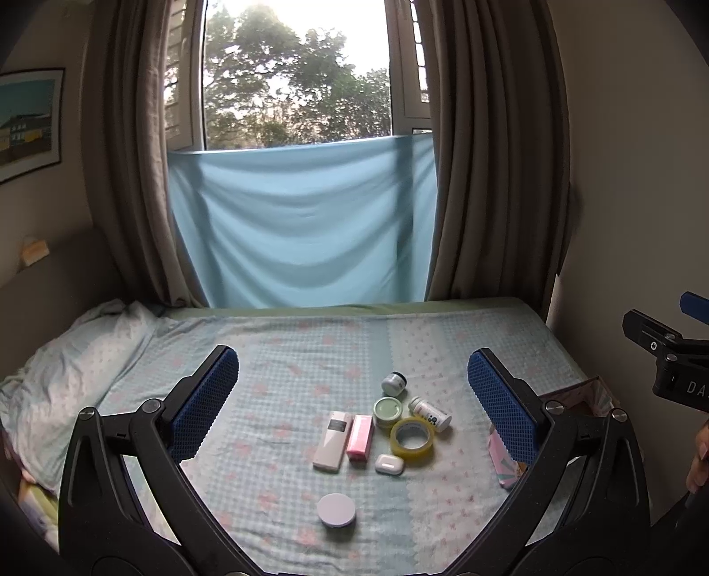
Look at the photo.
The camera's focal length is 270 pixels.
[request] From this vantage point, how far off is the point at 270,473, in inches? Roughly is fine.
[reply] 18 inches.
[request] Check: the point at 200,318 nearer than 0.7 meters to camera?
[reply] no
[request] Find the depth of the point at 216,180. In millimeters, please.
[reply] 1055 millimeters or so.
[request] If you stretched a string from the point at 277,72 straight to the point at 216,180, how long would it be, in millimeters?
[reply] About 550 millimeters, straight-line.
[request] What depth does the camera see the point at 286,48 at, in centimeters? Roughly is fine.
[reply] The camera is 86 centimeters from the point at 286,48.
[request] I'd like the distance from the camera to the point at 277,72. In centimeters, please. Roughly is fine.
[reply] It's roughly 91 centimeters from the lens.
